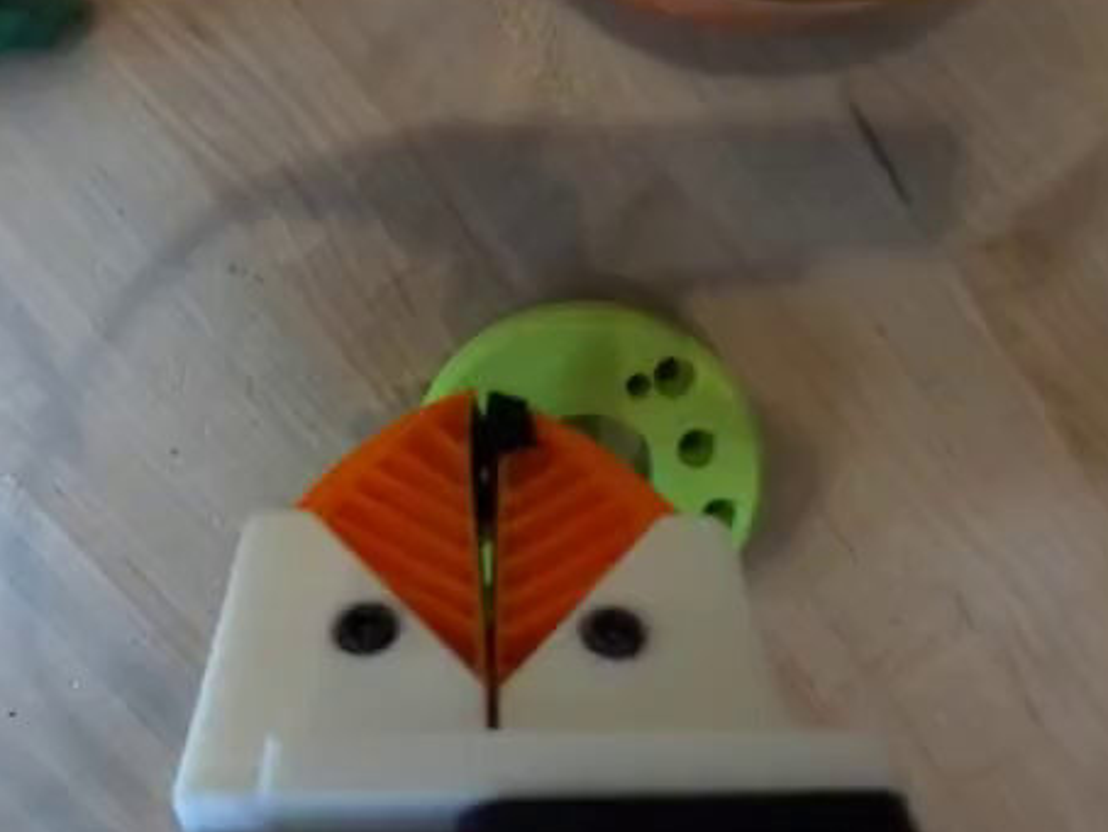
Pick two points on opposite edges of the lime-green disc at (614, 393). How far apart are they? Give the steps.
Physical size ≈ 8.1 cm
Endpoints: (480, 331), (763, 462)
Size in the image = √((763 − 480)² + (462 − 331)²) = 312 px
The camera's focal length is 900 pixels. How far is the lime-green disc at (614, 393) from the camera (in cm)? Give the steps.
Distance = focal length × physical size / size in the image = 900 × 8.1 / 312 = 23.4 cm
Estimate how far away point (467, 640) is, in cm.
15.0
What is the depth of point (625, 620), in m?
0.144
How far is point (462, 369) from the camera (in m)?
0.226
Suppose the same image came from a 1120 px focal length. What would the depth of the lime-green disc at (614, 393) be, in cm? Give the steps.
Distance = focal length × physical size / size in the image = 1120 × 8.1 / 312 = 29.1 cm
